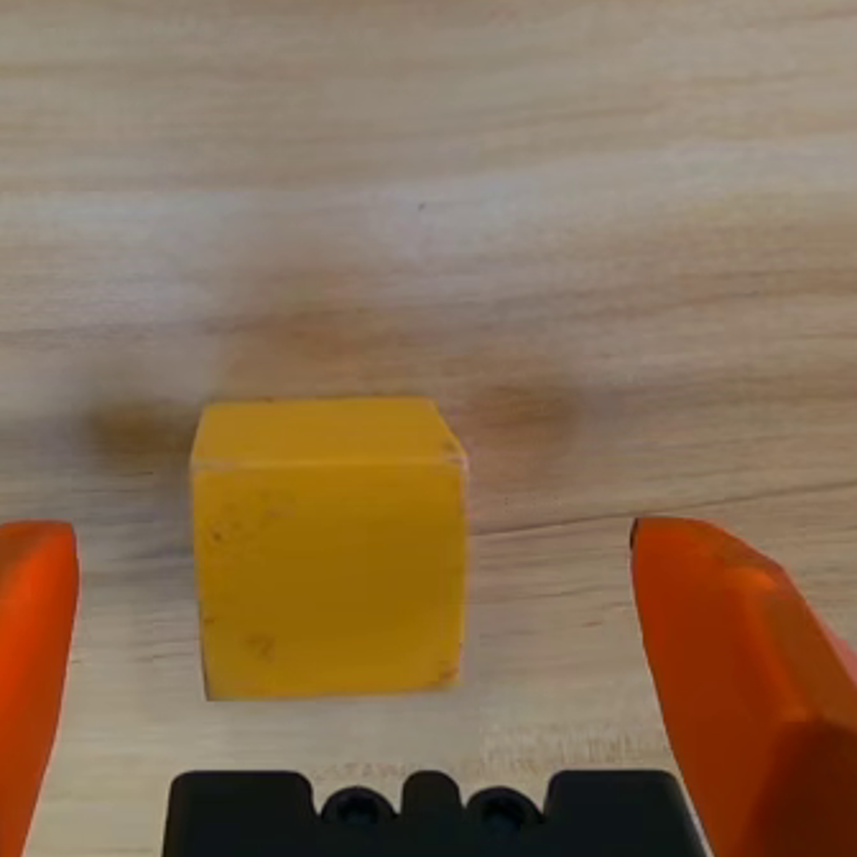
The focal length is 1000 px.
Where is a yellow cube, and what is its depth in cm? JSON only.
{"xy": [330, 534], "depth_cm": 14.4}
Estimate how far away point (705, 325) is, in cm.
17.7
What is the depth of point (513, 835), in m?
0.08
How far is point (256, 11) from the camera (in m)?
0.16
